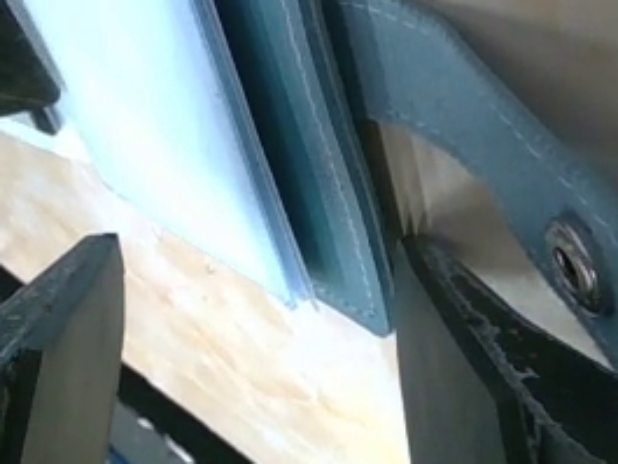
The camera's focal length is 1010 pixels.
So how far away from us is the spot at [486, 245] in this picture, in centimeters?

13.8cm

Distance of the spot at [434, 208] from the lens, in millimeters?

142mm

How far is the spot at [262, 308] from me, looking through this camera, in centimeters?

21.4cm

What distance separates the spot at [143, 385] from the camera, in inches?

13.4in

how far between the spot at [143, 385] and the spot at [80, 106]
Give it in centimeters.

17.9cm

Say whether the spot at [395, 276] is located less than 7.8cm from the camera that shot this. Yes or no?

no

